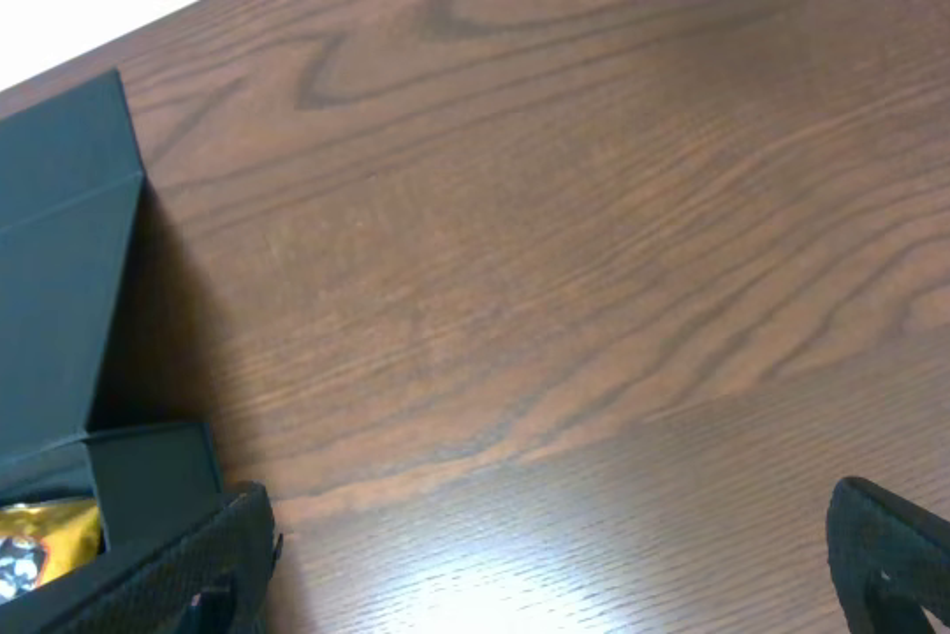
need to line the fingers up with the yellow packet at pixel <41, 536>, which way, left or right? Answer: left
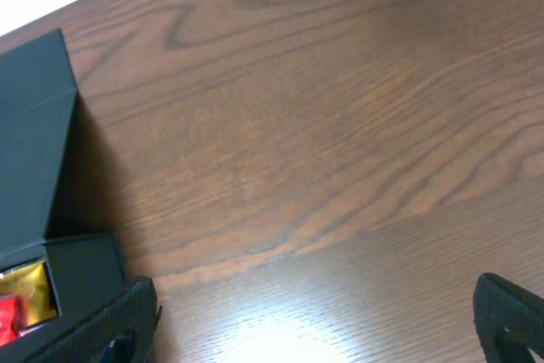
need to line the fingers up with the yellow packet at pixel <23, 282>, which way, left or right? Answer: left
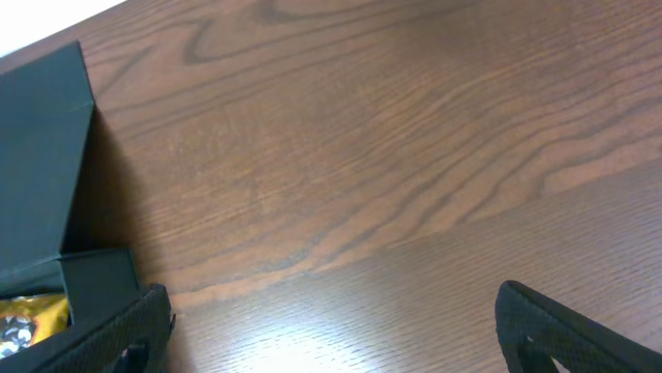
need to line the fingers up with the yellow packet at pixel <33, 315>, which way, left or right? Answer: left
